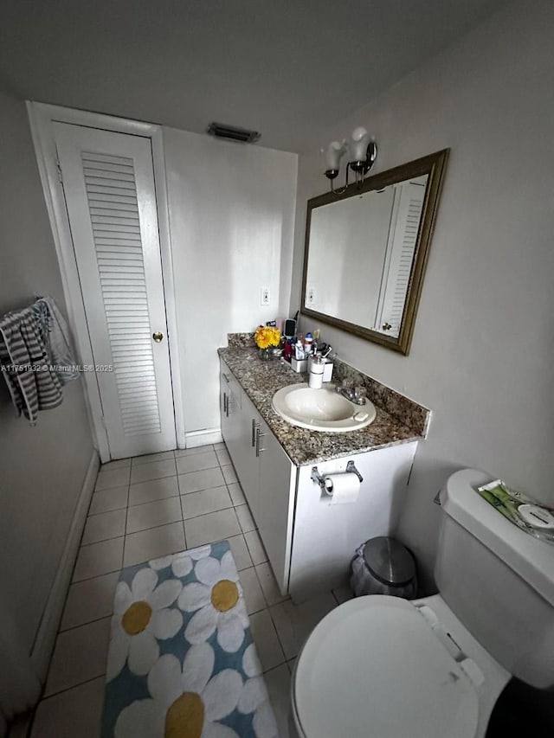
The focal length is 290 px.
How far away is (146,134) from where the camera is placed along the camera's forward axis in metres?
1.55

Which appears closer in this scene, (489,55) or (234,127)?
(489,55)

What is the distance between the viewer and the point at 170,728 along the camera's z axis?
918mm

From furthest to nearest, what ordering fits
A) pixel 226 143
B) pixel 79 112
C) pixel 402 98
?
pixel 226 143
pixel 79 112
pixel 402 98

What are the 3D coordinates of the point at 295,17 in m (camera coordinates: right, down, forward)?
(0.05, -1.00, 0.82)

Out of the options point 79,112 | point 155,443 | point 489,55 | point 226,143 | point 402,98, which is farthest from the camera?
point 155,443

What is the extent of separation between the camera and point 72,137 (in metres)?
1.46

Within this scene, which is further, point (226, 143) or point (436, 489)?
point (226, 143)

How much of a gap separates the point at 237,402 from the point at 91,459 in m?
1.09

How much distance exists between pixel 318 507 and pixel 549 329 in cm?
89

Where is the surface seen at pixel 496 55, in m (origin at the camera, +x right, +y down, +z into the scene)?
(0.59, -0.85, 0.79)

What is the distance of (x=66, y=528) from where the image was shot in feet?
4.59

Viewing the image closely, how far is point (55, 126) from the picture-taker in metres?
1.42

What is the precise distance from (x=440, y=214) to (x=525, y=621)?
3.79ft

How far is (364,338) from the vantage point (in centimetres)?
139

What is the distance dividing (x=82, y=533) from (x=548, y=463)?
2.04 metres

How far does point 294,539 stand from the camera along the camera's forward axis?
1108mm

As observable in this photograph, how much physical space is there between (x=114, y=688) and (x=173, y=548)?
522 mm

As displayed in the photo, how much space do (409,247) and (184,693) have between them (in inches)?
70.2

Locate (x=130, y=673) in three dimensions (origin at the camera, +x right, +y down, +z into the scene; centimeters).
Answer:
(-53, 109, 104)

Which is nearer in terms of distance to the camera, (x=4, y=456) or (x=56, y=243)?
(x=4, y=456)

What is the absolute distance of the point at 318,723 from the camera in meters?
0.64

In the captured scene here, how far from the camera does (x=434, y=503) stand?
114cm
